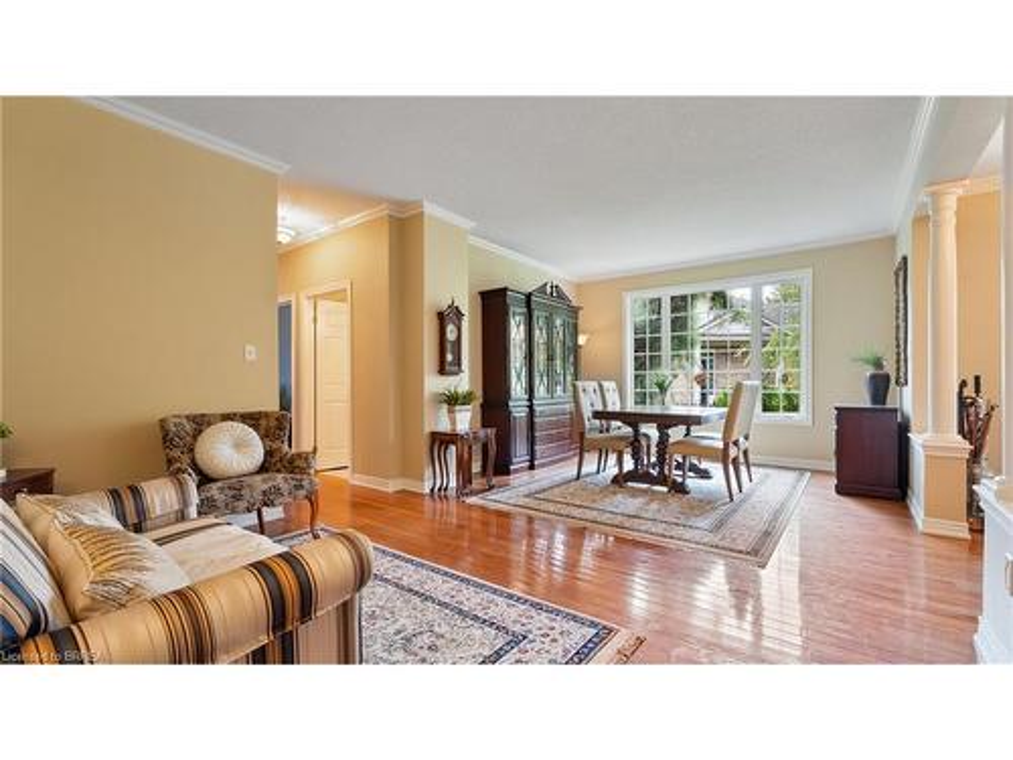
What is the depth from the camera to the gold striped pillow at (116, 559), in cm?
102.0
